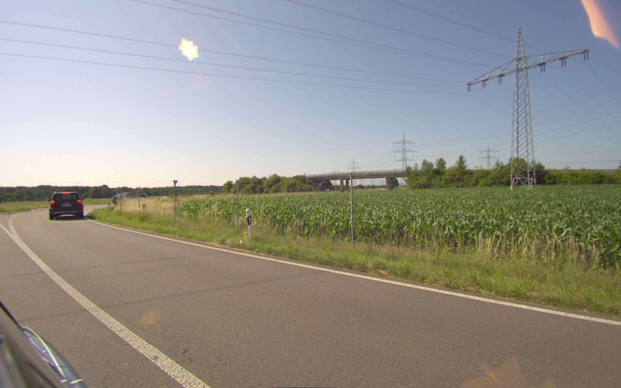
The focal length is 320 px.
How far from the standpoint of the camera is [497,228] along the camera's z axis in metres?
9.41

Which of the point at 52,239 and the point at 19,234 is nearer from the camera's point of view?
the point at 52,239

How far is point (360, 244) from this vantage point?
10774 mm

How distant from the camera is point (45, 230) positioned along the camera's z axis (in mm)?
15212

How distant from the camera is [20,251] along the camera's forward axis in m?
9.14

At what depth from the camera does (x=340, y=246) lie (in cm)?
1066

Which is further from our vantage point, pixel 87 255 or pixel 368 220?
pixel 368 220

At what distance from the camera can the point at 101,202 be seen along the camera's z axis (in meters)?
43.8

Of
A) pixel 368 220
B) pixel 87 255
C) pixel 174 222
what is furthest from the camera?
pixel 174 222

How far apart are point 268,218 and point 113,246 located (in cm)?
661

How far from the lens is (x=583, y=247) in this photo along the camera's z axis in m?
7.66

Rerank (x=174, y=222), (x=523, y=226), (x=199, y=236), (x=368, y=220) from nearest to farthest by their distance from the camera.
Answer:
(x=523, y=226) < (x=199, y=236) < (x=368, y=220) < (x=174, y=222)

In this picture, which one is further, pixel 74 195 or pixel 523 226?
pixel 74 195

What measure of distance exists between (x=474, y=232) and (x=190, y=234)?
960cm

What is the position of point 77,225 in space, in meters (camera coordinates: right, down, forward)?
(-12.09, 1.70, 17.12)

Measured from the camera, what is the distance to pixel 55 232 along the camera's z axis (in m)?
14.1

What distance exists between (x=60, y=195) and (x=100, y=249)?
13140 mm

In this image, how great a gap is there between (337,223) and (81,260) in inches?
337

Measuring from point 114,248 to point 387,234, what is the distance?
886 cm

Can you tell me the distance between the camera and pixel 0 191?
86.6ft

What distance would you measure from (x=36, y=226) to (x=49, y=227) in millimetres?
1044

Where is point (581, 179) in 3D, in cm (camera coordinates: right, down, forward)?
(6616, -312, 7742)

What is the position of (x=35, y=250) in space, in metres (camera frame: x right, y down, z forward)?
(-7.83, 1.63, 9.35)
